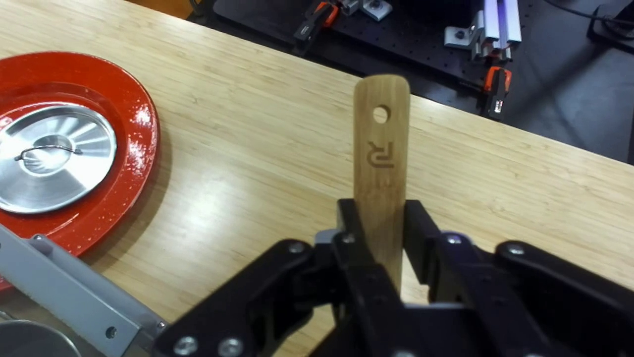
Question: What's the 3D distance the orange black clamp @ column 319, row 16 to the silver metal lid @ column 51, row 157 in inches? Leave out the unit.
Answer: 14.1

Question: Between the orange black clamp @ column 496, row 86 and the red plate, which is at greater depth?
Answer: orange black clamp

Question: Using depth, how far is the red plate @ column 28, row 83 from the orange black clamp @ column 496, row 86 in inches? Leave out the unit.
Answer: 21.0

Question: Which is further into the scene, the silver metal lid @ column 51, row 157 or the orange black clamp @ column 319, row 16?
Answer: orange black clamp

